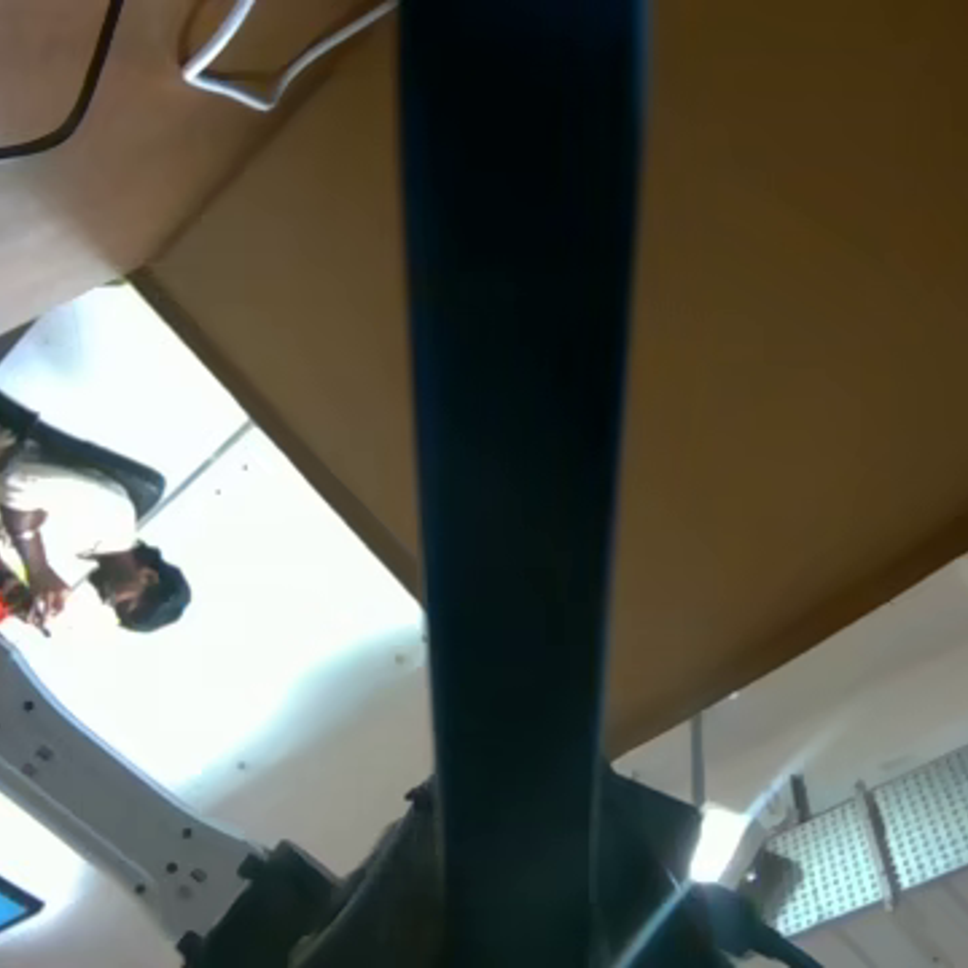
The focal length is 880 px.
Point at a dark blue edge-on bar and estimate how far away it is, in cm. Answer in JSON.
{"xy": [520, 65], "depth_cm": 4.2}
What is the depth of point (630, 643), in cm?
103.1
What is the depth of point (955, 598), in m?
2.603
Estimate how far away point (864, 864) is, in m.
2.865
